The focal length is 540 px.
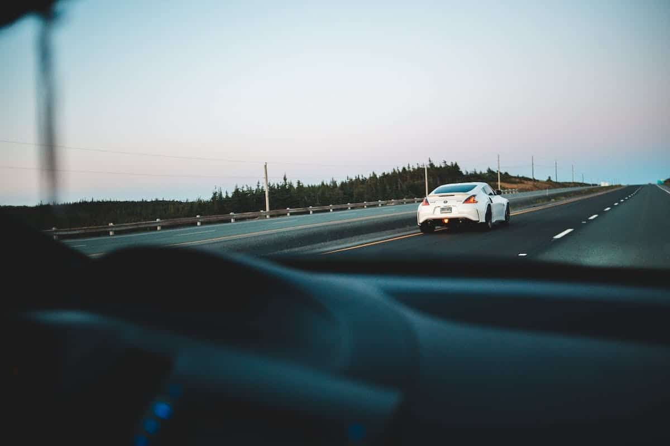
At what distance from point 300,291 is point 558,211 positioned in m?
30.8

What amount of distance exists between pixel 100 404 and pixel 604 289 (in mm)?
2299

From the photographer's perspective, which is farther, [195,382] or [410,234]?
[410,234]

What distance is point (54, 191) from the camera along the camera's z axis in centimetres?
207

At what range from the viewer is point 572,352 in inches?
69.5

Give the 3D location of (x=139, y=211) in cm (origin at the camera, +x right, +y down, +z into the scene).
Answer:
(-1004, -62, 2767)

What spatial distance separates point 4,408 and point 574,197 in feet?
215

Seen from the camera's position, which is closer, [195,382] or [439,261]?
[195,382]

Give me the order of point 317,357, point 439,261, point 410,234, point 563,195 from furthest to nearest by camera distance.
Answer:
point 563,195 → point 410,234 → point 439,261 → point 317,357

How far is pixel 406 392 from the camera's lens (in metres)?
1.35

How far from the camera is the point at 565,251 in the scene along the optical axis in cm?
1210

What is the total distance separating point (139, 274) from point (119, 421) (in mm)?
644

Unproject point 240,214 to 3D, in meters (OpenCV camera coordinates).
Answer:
(-6.91, -0.63, 39.38)

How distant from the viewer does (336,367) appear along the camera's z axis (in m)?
1.34

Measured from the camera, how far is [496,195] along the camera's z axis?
65.4 ft

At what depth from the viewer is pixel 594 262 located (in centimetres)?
1016

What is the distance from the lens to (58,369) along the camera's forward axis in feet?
3.39

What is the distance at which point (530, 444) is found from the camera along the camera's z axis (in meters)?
1.23

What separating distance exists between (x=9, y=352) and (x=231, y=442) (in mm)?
472

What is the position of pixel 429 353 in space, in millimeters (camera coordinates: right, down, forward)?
(298, 411, 1698)

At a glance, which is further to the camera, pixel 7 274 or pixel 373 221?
pixel 373 221

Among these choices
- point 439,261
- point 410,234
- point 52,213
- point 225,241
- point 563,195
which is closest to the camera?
point 52,213

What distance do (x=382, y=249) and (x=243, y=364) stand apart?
12849mm
